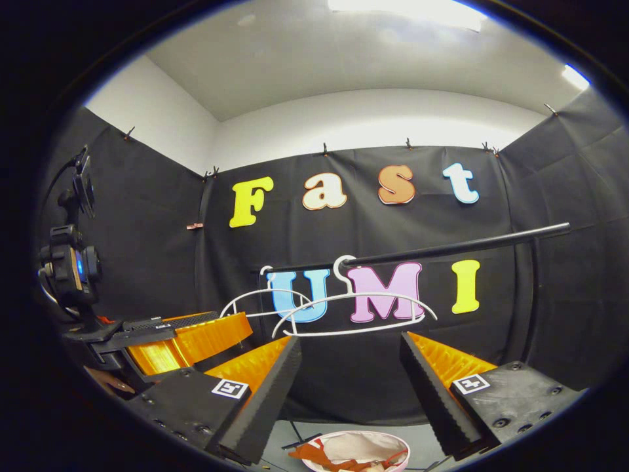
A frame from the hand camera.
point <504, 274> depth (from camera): 705mm.
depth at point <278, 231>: 1037mm.
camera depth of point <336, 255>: 951mm.
